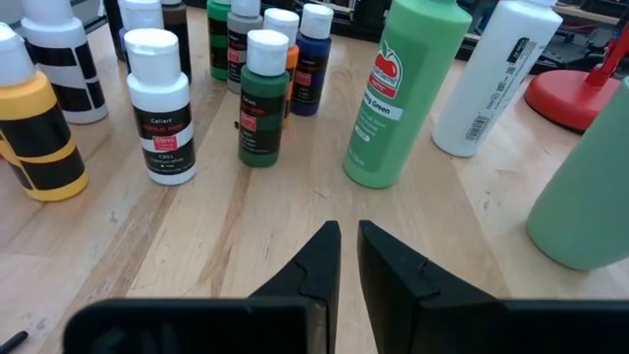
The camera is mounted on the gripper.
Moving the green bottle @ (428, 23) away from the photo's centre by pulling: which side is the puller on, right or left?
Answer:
Right.
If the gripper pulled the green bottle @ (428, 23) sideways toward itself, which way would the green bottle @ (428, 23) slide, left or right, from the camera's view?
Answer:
Left.
